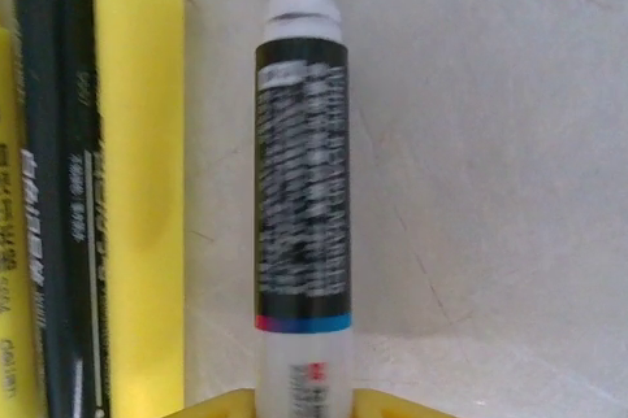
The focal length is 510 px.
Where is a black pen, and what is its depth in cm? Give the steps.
Pixel: (63, 209)
Edges: (24, 186), (101, 183)
Size in pixels = sqrt((101 - 24)**2 + (186 - 183)**2) = 77 px
True size ~ 1.5 cm
Depth = focal length * true size / size in pixels = 510 * 1.5 / 77 = 9.9 cm
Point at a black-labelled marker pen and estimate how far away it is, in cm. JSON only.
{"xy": [304, 170], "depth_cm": 7.5}
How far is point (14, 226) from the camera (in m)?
0.103
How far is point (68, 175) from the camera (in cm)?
9.2
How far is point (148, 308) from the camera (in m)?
0.098
